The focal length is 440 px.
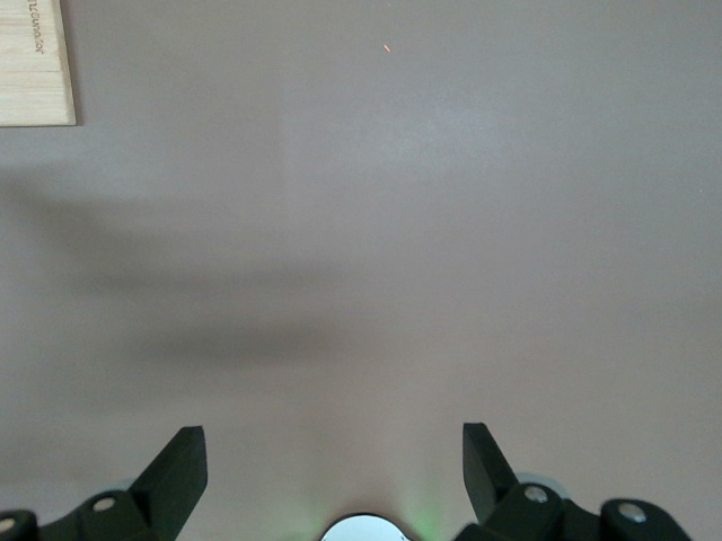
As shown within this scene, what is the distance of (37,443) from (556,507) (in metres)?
0.807

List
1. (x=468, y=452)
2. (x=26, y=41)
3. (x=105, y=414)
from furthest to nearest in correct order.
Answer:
(x=105, y=414)
(x=26, y=41)
(x=468, y=452)

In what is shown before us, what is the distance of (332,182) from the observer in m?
0.593

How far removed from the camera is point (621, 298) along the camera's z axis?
62.8 cm

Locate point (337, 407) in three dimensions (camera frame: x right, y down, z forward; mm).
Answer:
(-39, 203, 655)

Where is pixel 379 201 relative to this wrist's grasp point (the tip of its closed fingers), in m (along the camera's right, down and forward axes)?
(0.032, -0.157, 0.435)

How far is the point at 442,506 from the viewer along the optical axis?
0.689m

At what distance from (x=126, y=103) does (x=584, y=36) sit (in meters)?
0.605

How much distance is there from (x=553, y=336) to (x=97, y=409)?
68.8 cm

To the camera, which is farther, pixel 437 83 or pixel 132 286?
pixel 132 286

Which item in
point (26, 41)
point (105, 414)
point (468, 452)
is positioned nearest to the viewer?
point (468, 452)

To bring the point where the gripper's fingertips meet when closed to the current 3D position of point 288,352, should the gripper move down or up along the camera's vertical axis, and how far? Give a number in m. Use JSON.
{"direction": "down", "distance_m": 0.057}

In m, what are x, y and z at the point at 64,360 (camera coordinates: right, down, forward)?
(-0.439, 0.129, 0.636)

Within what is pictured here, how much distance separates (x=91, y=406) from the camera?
0.650 m

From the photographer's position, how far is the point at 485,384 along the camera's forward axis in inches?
25.62

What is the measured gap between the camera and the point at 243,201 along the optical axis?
596 mm

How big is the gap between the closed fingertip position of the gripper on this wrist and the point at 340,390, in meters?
0.500

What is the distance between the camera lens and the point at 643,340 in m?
0.640

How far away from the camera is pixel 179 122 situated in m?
0.575

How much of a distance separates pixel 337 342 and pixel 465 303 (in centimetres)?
19.2

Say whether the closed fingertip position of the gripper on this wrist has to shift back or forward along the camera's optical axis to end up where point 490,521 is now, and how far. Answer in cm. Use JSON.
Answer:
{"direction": "back", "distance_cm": 6.8}

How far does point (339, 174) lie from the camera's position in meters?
0.591

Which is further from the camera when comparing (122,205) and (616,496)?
(616,496)

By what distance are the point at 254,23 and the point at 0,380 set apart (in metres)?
0.629

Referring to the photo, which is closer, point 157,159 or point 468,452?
point 468,452

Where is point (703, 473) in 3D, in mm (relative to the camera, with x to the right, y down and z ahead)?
(535, 318, 682)

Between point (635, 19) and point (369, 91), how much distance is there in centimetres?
35.5
